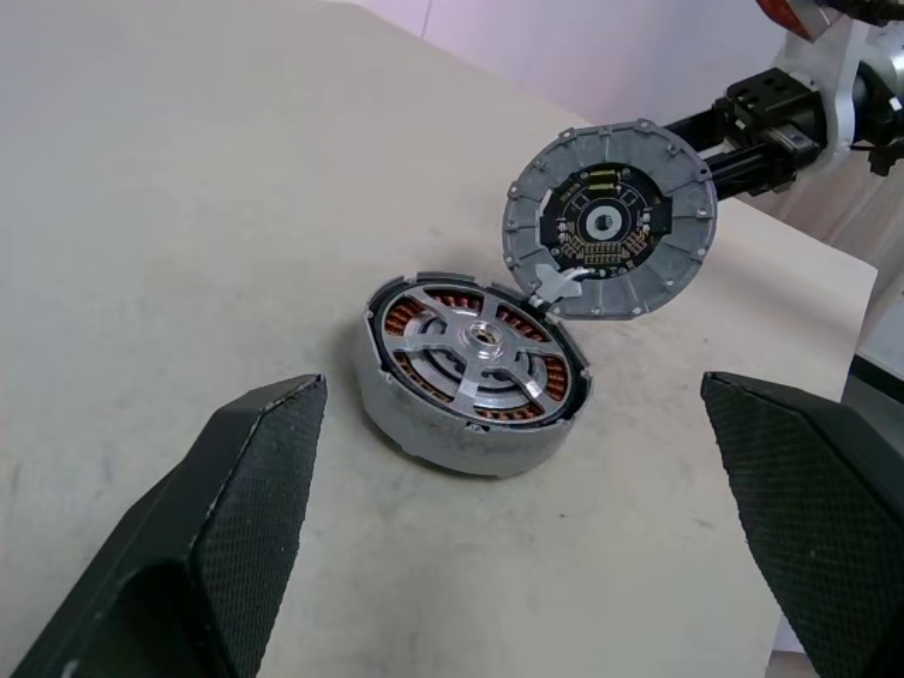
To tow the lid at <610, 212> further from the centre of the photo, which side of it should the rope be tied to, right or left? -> right
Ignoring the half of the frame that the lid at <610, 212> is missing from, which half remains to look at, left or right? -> right
